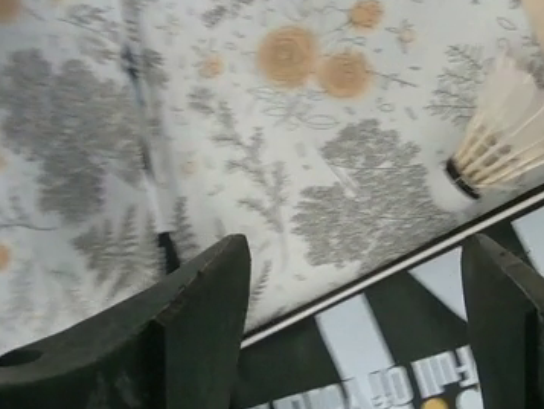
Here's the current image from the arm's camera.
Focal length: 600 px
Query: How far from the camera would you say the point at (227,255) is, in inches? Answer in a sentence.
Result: The camera is 5.1 inches from the point at (227,255).
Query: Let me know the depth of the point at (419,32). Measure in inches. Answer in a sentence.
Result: The point at (419,32) sits about 13.1 inches away.
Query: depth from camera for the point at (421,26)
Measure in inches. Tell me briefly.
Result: Somewhere near 13.1 inches.
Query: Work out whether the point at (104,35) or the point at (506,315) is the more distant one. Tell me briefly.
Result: Probably the point at (104,35).
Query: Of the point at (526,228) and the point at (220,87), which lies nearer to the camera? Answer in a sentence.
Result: Pretty sure it's the point at (526,228).
